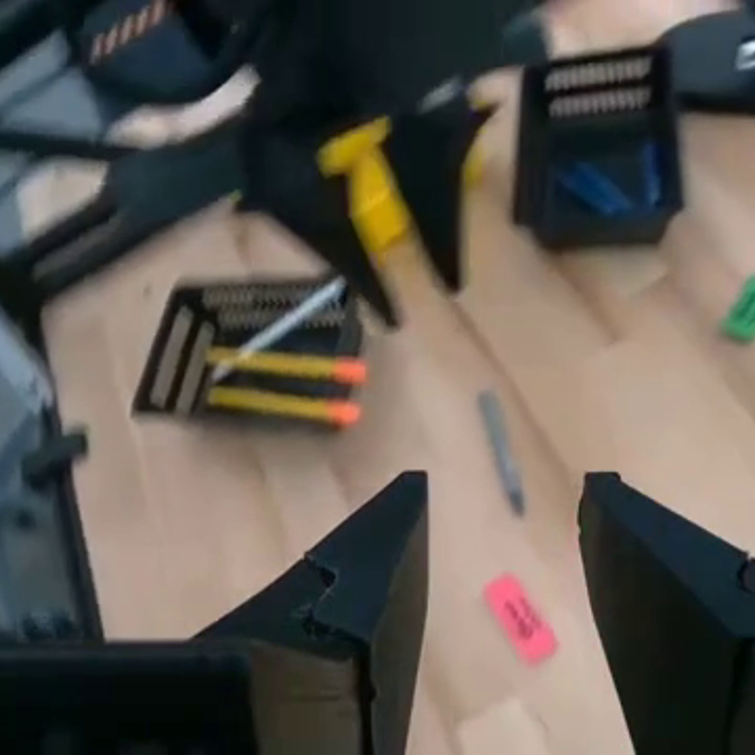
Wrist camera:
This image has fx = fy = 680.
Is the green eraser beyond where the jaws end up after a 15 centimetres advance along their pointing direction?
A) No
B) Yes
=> B)
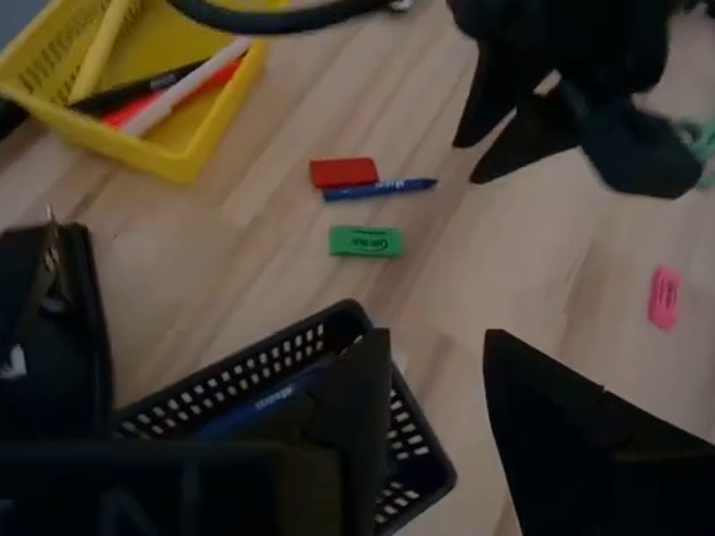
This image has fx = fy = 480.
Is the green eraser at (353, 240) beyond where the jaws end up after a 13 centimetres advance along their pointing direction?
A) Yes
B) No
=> A)
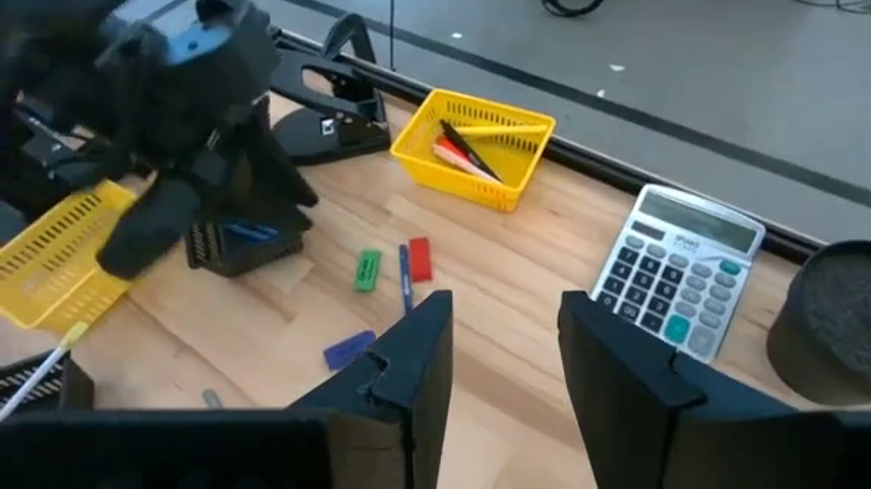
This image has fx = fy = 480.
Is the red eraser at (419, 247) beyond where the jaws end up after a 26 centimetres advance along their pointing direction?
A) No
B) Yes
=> B)
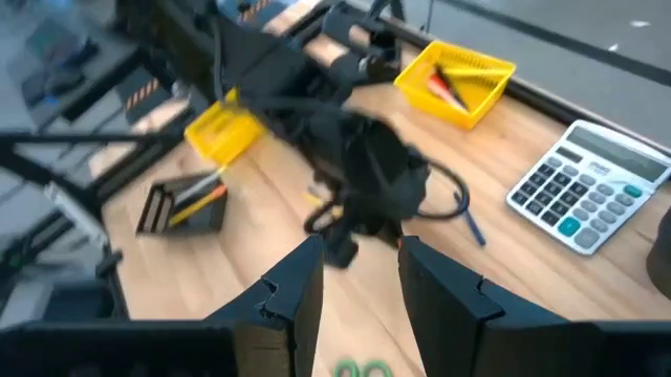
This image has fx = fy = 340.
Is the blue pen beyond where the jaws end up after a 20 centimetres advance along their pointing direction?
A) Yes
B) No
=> A)
